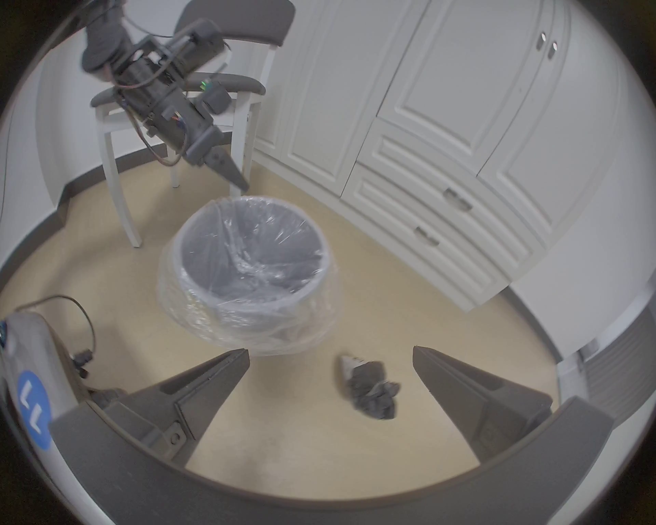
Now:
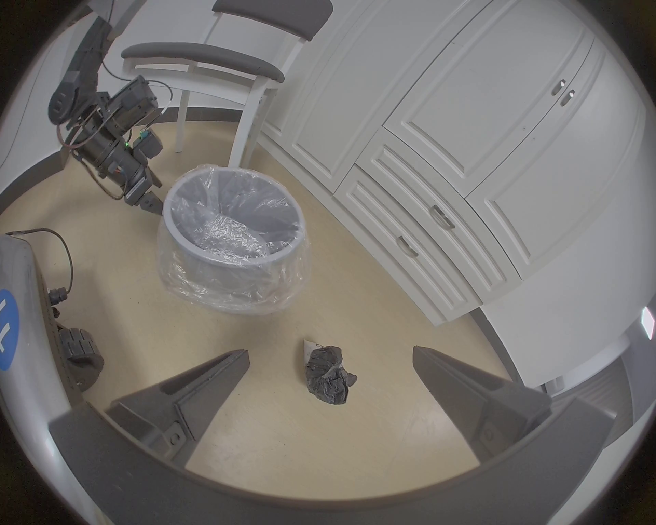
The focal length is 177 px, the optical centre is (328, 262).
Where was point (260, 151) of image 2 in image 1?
[258, 168]
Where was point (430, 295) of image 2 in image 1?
[458, 282]
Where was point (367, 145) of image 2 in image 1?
[365, 139]
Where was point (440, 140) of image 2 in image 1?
[440, 119]
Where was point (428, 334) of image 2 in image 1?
[462, 322]
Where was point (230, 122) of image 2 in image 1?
[221, 145]
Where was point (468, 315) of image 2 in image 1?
[499, 295]
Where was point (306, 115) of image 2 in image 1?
[295, 122]
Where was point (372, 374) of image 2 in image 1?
[414, 376]
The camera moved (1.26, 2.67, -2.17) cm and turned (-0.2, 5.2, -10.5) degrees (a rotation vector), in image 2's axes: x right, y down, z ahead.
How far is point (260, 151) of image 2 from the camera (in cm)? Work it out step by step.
In image 1: (258, 168)
Lens distortion: too large to triangulate
Depth ≈ 89.1 cm
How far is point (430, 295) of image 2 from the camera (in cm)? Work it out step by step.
In image 1: (458, 282)
Lens distortion: too large to triangulate
Depth ≈ 70.9 cm
